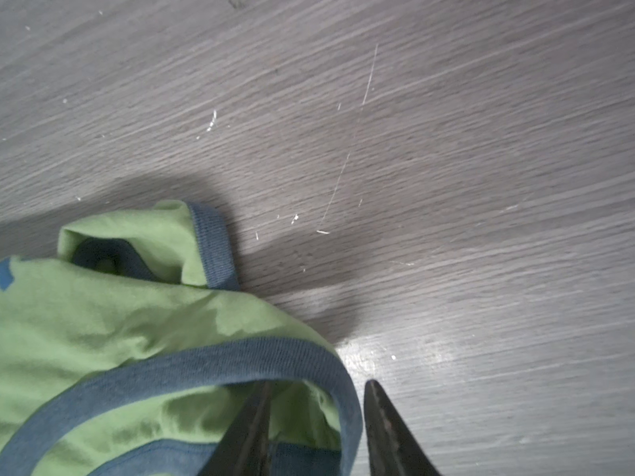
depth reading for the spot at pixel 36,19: 17.3 centimeters.
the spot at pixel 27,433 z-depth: 14.0 centimeters.
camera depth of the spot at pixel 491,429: 14.8 centimeters.
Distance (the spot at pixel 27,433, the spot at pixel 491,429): 24.7 centimeters.
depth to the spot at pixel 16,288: 14.7 centimeters.
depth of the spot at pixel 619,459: 13.6 centimeters.
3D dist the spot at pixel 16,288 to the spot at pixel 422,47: 24.1 centimeters.
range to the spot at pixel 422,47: 13.1 centimeters.
